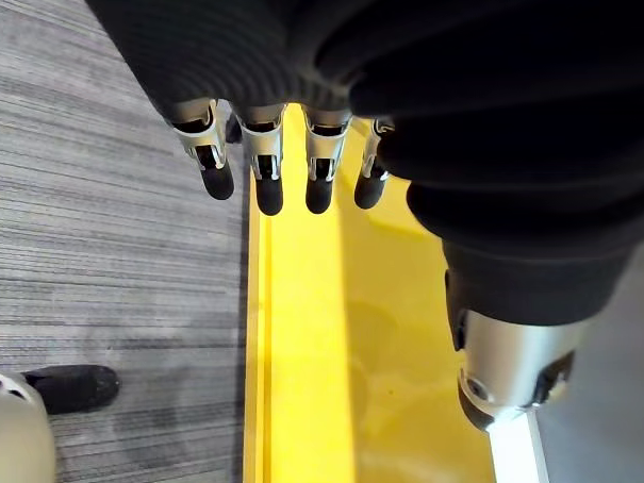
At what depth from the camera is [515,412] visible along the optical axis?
12.0cm

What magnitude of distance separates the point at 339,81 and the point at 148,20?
3.7cm

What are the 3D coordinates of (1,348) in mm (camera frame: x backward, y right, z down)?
(-459, -448, 150)

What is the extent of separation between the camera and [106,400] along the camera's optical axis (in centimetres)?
49.2

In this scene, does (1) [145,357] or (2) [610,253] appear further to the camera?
(1) [145,357]

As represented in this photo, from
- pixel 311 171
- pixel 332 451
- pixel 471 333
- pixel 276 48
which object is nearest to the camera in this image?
pixel 276 48

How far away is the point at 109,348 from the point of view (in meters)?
0.514

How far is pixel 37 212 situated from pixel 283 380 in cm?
47.3

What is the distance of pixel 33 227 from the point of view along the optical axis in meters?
0.520

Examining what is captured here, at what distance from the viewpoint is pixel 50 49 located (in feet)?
2.038

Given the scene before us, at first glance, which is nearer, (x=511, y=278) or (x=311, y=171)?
(x=511, y=278)

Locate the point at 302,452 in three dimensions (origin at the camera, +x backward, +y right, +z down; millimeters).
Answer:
(-391, -24, 262)

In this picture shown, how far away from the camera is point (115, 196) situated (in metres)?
0.586

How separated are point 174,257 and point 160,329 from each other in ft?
0.414

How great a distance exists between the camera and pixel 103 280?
1.768ft

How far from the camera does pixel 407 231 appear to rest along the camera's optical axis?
594 millimetres

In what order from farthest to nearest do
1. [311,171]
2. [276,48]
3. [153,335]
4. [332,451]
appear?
[153,335], [332,451], [311,171], [276,48]

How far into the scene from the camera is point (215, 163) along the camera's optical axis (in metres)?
0.147

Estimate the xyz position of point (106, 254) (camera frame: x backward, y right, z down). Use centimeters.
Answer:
(-55.2, -35.8, 2.3)

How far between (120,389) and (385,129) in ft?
1.918

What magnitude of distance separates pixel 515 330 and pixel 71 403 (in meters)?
0.590

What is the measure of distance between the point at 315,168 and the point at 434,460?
20.11 inches

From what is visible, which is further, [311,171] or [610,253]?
[311,171]
